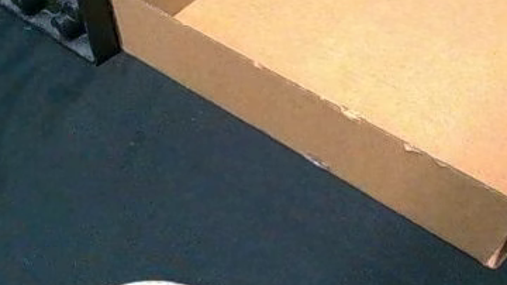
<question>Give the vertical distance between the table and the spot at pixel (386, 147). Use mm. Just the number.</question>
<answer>32</answer>
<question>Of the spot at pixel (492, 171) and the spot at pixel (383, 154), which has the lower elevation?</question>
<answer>spot at pixel (492, 171)</answer>
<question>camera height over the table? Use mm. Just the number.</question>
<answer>185</answer>
